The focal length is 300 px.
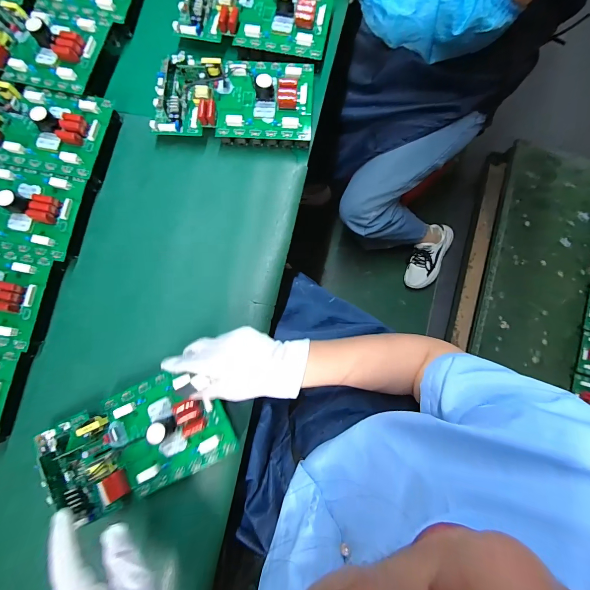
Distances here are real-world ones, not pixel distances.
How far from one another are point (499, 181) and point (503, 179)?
0.048 feet

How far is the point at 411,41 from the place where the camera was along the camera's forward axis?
1.693ft

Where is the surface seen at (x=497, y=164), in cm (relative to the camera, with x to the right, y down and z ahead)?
(71.4, -46.2, 106.5)

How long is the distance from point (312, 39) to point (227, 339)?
45.1 cm

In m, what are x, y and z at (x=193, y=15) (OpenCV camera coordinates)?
(-0.149, -0.413, 0.446)

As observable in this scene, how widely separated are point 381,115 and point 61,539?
0.856 meters

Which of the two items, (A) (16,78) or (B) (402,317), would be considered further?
(B) (402,317)

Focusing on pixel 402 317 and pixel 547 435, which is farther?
pixel 402 317

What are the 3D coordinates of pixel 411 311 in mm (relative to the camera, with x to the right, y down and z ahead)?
(439, 63, 1138)

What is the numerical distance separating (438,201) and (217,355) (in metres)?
1.129

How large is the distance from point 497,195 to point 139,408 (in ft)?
3.921

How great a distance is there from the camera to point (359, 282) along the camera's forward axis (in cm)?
114.6

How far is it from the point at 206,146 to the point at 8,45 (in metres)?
0.319

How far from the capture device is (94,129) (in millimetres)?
422

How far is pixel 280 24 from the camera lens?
449mm

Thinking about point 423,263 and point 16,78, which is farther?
point 423,263

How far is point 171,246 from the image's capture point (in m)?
0.433

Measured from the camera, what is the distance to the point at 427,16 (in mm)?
468

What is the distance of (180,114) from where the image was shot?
0.428 metres

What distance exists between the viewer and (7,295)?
0.373 meters

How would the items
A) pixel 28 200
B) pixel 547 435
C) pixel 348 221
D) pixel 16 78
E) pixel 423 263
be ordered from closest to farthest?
pixel 547 435 < pixel 28 200 < pixel 16 78 < pixel 348 221 < pixel 423 263

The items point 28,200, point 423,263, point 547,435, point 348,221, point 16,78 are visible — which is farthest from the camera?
point 423,263

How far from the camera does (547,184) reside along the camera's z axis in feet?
3.147
